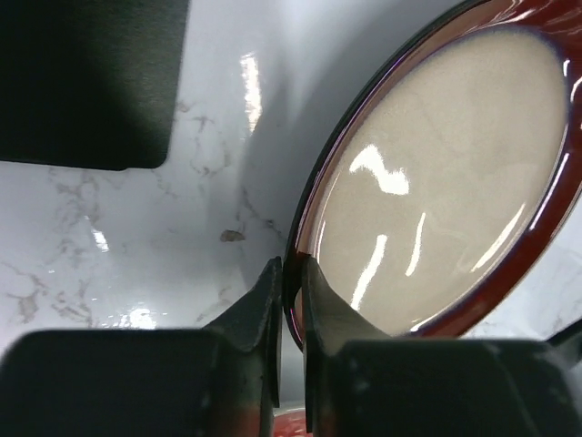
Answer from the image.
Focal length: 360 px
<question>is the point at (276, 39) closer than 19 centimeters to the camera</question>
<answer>Yes.</answer>
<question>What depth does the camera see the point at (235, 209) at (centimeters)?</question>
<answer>Around 13.7 centimeters.</answer>
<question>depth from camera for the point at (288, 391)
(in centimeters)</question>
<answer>Around 11.0 centimeters.</answer>
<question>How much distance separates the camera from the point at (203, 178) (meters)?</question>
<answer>Around 0.124 meters.</answer>
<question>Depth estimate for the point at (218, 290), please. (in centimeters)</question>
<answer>Around 15.3 centimeters.</answer>
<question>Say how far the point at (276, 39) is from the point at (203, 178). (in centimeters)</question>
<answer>Around 5.2 centimeters.</answer>
